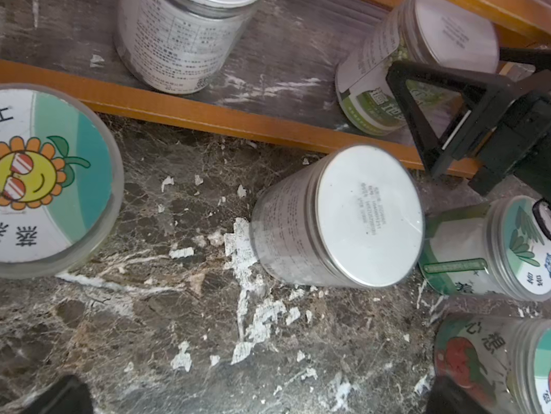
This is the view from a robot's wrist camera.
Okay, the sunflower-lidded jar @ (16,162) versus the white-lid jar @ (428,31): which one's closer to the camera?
The sunflower-lidded jar.
